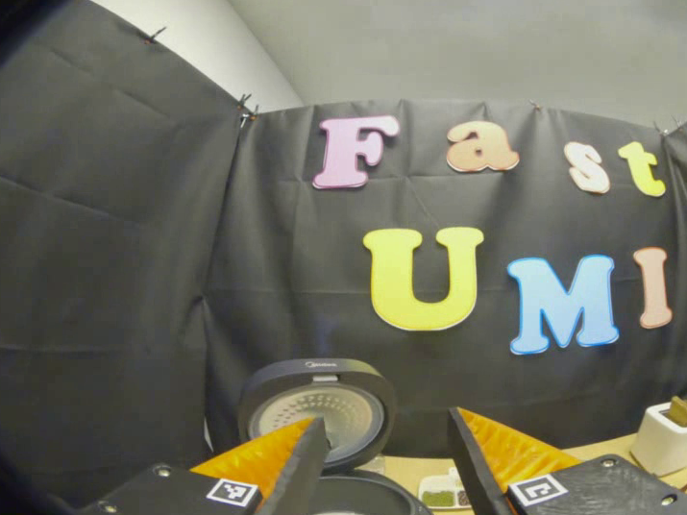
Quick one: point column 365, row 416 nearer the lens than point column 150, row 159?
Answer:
Yes
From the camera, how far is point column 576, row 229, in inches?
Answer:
Close to 28.6 inches.
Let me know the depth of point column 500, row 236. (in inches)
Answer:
Maybe 31.4 inches.
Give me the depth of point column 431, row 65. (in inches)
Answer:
Point column 431, row 65 sits about 78.8 inches away.
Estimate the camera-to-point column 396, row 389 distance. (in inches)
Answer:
It's 29.7 inches away.
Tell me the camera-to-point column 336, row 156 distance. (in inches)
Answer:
Depth: 42.0 inches.
